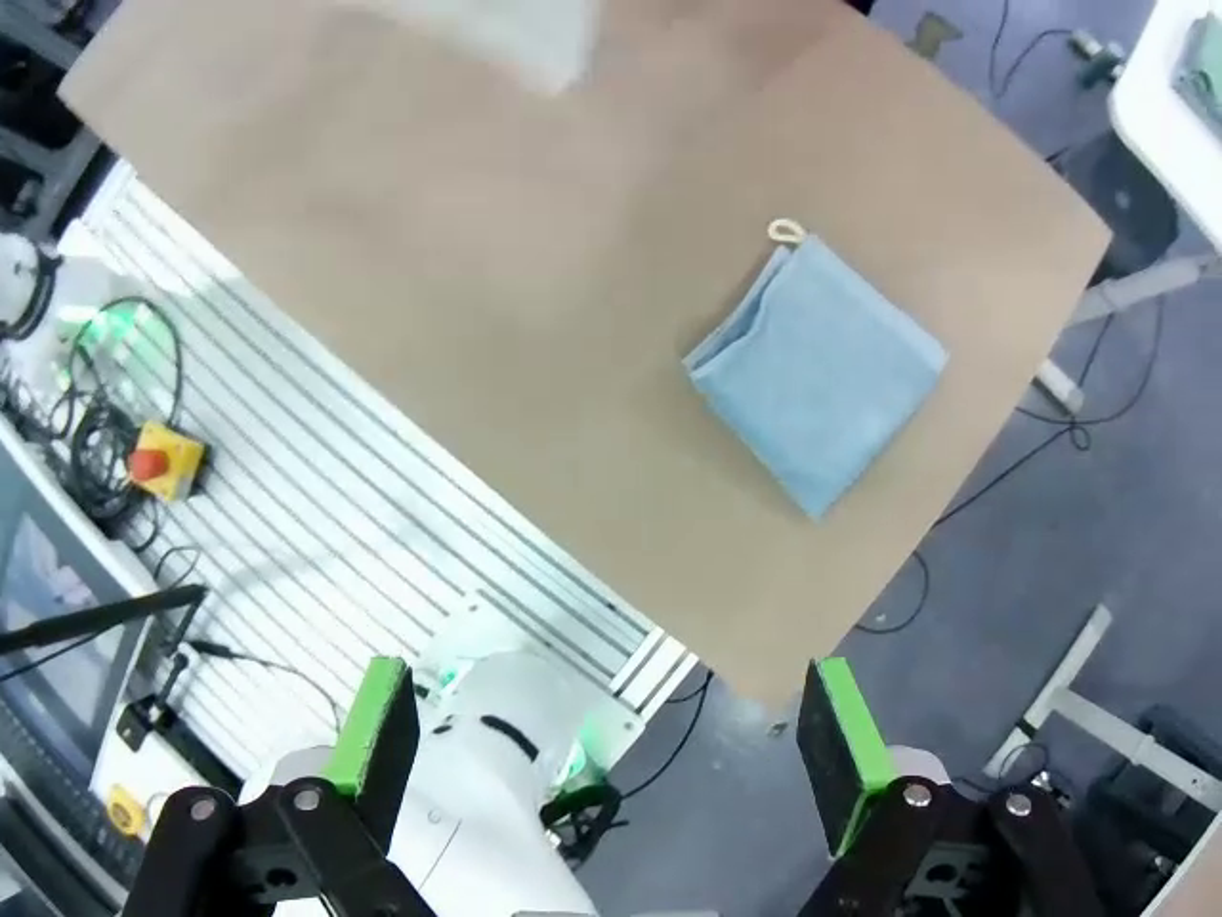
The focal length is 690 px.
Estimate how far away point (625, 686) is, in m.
0.721
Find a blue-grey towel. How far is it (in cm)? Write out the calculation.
Pixel: (818, 373)
Edge pixels: (735, 311), (888, 441)
Size in the image = √((888 - 735)² + (441 - 311)²) = 201 px
Physical size ≈ 16.8 cm
Distance = focal length · physical size / size in the image = 690 · 16.8 / 201 = 57.7 cm
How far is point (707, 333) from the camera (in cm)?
57.9
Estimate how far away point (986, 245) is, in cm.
56.4
